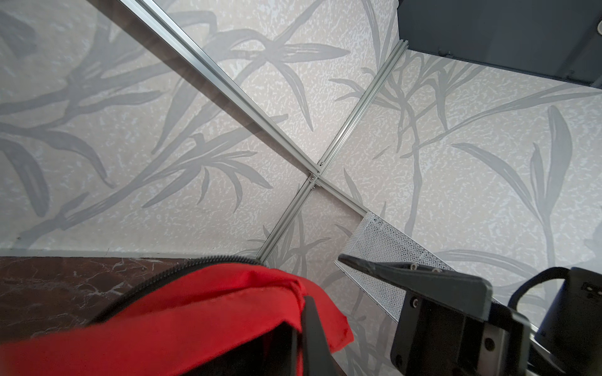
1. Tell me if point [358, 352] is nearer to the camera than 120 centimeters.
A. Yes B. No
A
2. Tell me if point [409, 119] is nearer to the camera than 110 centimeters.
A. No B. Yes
B
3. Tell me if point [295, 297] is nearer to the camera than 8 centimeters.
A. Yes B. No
B
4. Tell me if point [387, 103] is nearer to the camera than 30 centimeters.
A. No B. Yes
A
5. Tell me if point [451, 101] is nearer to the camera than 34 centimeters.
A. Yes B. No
B
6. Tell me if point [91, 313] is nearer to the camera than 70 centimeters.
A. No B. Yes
B
